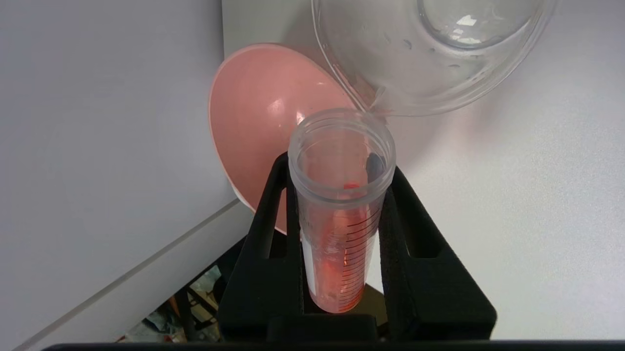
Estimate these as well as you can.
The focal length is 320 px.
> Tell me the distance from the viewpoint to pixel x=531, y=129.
19.3 cm
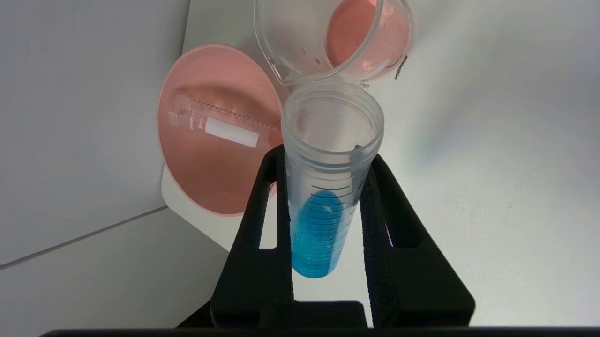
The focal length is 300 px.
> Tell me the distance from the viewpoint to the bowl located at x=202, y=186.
30.5 cm
